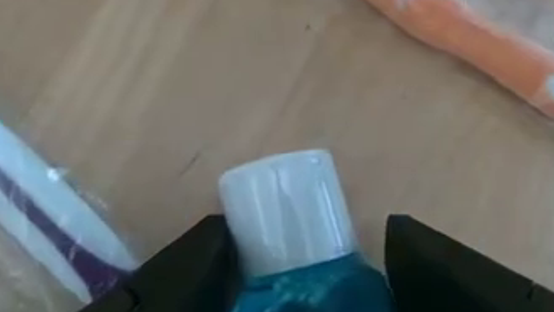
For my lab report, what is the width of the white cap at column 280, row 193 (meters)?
Around 0.021 m
